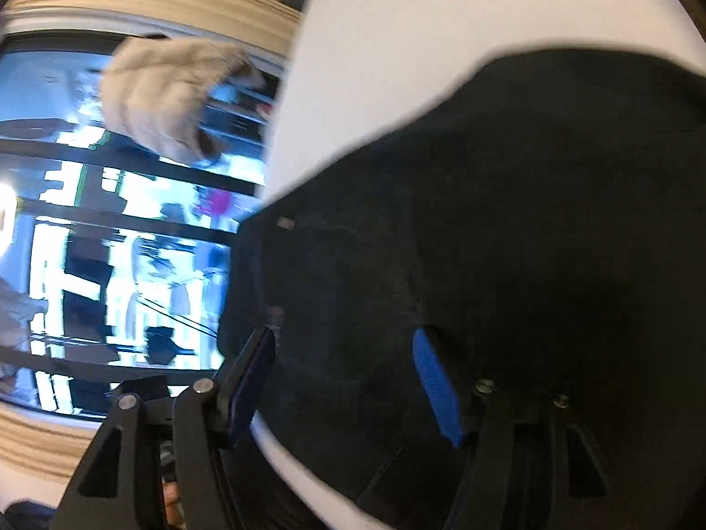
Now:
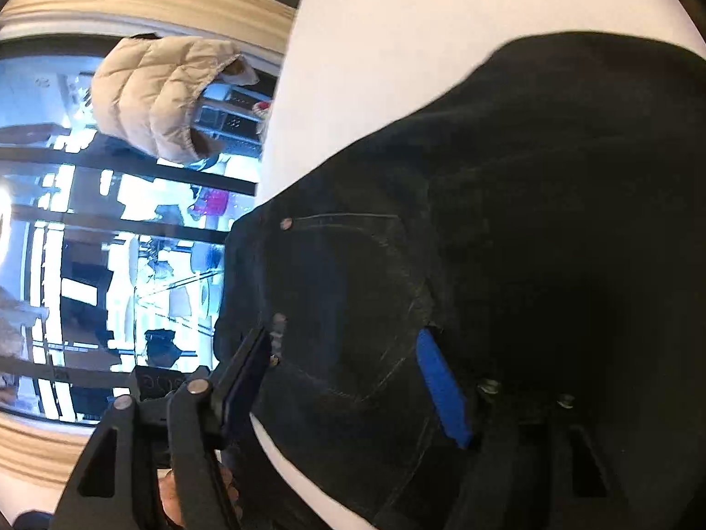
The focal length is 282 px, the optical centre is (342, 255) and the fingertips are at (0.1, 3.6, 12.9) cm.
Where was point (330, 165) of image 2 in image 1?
[328, 170]
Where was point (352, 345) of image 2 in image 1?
[346, 340]
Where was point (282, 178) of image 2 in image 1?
[285, 181]
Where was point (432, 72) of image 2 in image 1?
[422, 80]
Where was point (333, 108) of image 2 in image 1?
[330, 112]
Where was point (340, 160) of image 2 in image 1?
[337, 165]
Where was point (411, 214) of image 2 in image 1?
[401, 217]
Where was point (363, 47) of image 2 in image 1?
[359, 56]
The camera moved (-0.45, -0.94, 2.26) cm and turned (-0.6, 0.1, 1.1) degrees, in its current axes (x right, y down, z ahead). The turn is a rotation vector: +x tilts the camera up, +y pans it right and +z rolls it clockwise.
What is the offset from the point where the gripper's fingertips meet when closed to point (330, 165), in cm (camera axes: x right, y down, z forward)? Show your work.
Match in image 1: (328, 170)
Lens distortion: small
Without the rotation = (328, 170) rotated by (0.6, -0.1, -1.1) degrees = (326, 167)
Disparity in x = 326 − 330 = -4 px, too small to triangulate
Estimated depth ≈ 21.6 cm
Right of the camera ≈ -1.0 cm
Down from the camera ≈ -7.1 cm
Offset = (right, down, depth) − fingertips = (-1.0, -7.1, 21.6) − (0.1, 3.6, 12.9) = (-1.1, -10.7, 8.7) cm
Between the fingers? no
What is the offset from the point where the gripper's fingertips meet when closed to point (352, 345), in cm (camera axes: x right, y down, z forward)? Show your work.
Match in image 1: (346, 340)
Lens distortion: too large to triangulate
Estimated depth ≈ 17.9 cm
Right of the camera ≈ 0.6 cm
Down from the camera ≈ 5.9 cm
Offset = (right, down, depth) − fingertips = (0.6, 5.9, 17.9) − (0.1, 3.6, 12.9) = (0.5, 2.3, 5.0) cm
Between the fingers? no
